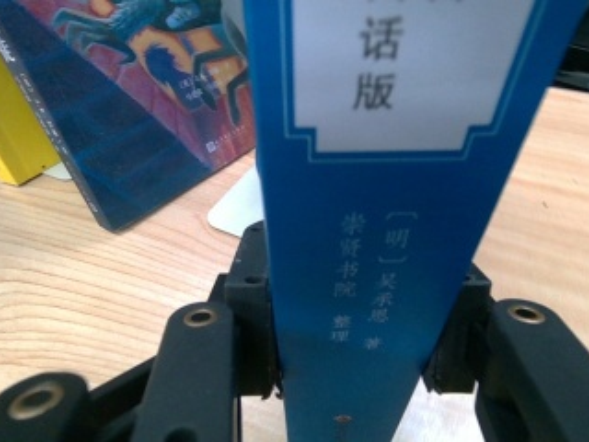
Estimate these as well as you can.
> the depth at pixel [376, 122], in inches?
1.7
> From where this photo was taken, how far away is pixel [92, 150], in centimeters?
18.3
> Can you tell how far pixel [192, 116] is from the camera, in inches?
8.6
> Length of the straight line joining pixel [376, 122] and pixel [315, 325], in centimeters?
3.9
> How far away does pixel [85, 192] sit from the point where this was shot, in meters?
0.188
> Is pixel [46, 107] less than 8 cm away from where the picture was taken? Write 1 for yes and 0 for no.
0
